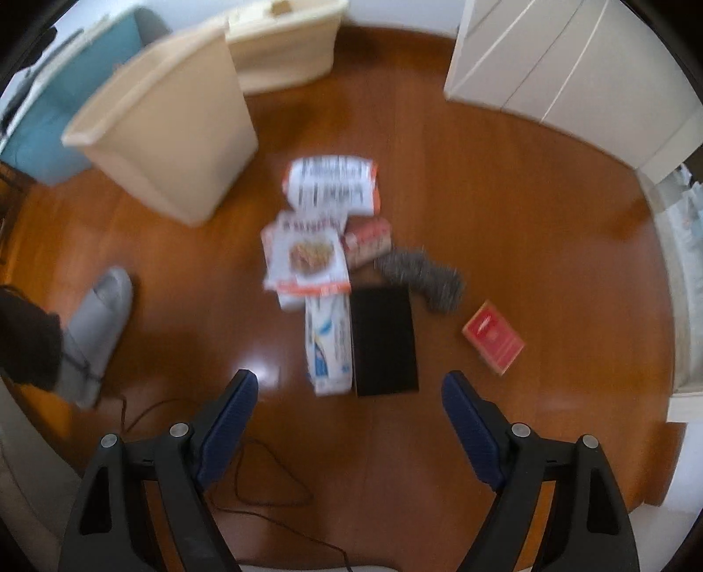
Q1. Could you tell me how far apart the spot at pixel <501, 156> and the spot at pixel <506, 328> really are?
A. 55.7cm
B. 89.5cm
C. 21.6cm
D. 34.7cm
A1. D. 34.7cm

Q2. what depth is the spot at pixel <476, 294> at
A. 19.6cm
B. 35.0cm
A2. B. 35.0cm

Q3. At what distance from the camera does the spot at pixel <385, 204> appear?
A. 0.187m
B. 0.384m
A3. B. 0.384m

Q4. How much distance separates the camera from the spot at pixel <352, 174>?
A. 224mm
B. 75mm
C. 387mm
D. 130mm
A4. C. 387mm

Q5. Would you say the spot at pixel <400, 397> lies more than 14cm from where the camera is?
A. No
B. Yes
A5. B. Yes

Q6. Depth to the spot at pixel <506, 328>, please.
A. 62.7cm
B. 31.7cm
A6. B. 31.7cm

